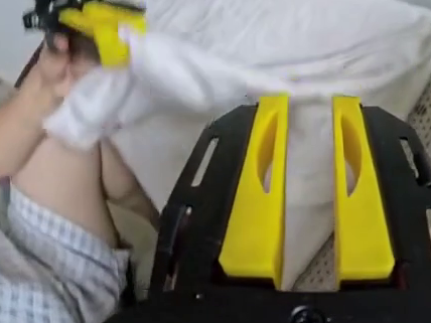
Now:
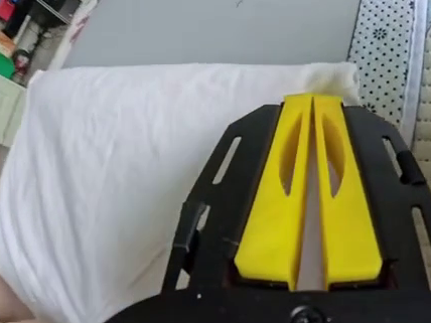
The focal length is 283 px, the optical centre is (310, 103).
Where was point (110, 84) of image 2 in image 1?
out of view
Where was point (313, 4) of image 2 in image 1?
out of view
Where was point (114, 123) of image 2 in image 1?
[261, 2]
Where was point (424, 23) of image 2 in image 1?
out of view
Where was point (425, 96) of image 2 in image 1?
out of view
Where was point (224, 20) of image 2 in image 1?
out of view
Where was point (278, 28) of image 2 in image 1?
out of view
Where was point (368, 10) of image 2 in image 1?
out of view
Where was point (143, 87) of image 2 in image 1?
out of view
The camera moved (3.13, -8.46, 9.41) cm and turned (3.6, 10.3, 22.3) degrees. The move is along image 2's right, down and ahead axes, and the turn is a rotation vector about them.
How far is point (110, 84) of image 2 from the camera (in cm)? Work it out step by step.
Same point in image 1: out of view, so can't triangulate
Estimated depth: about 26.9 cm
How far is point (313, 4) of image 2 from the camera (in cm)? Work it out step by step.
Same point in image 1: out of view, so can't triangulate
Estimated depth: about 28.7 cm
